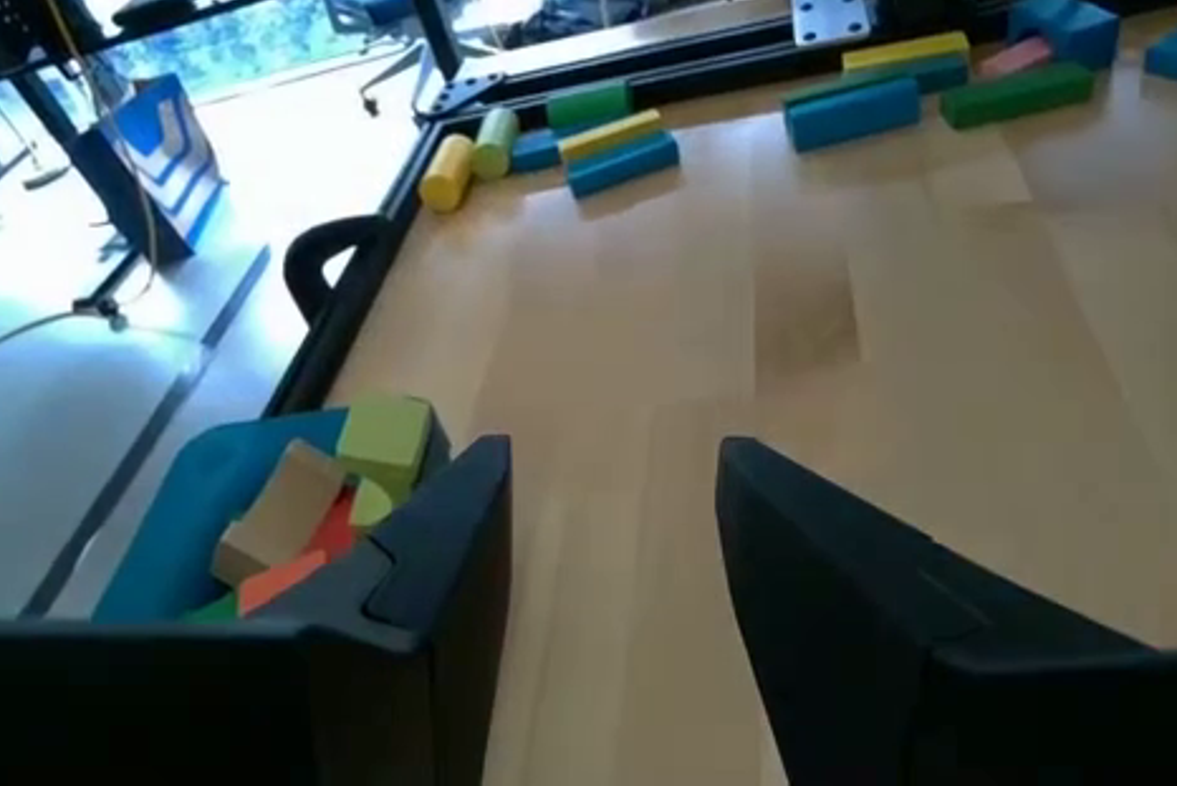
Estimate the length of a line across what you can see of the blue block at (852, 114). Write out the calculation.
True span ≈ 7.9 cm
Edge pixels: (788, 131), (921, 98)
Span in pixels = √((921 - 788)² + (131 - 98)²) = 137 px
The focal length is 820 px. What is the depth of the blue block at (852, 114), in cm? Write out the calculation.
Distance = focal length × true span / span in pixels = 820 × 7.9 / 137 = 47.3 cm
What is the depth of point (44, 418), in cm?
227.1
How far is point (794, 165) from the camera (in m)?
0.507
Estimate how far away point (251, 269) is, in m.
2.582
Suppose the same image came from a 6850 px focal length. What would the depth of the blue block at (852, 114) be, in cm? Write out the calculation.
Distance = focal length × true span / span in pixels = 6850 × 7.9 / 137 = 395.0 cm
